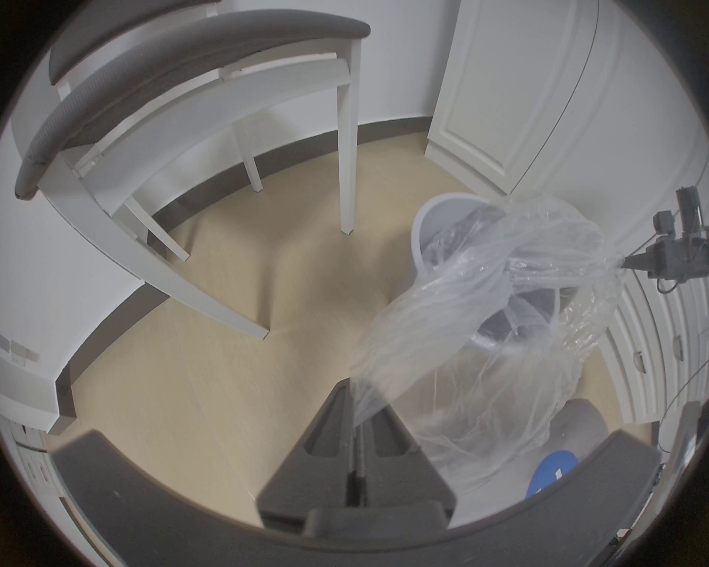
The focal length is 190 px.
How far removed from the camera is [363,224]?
520 mm

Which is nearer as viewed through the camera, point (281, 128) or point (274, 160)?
point (281, 128)

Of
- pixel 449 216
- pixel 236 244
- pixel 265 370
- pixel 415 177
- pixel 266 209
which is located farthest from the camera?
pixel 415 177

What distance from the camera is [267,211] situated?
0.536 m

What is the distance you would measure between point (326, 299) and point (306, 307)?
0.048 meters

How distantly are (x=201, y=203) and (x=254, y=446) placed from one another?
2.393 feet

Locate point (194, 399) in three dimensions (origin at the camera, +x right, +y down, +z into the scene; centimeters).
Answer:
(-35.7, 25.8, 30.6)

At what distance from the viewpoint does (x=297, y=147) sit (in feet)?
1.942

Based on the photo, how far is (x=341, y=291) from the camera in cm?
43.1

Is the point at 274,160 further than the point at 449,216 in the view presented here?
Yes

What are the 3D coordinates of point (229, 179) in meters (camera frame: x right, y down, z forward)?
(-0.425, -0.355, 0.528)

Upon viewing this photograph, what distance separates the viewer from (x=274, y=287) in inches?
16.89

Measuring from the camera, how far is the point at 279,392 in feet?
1.095

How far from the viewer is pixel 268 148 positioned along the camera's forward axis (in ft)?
1.761

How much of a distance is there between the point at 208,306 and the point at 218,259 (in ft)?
1.075

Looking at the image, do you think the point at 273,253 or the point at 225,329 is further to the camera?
the point at 273,253

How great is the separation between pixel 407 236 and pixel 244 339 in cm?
48.2

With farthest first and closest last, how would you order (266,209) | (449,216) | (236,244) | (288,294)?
(266,209) → (236,244) → (288,294) → (449,216)

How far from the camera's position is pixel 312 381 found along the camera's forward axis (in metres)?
0.347

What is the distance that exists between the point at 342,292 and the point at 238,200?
49.4 cm

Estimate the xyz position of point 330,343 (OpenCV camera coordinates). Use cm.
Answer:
(-5.0, 12.3, 38.1)

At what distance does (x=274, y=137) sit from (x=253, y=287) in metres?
0.512

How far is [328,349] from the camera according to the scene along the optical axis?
376 millimetres
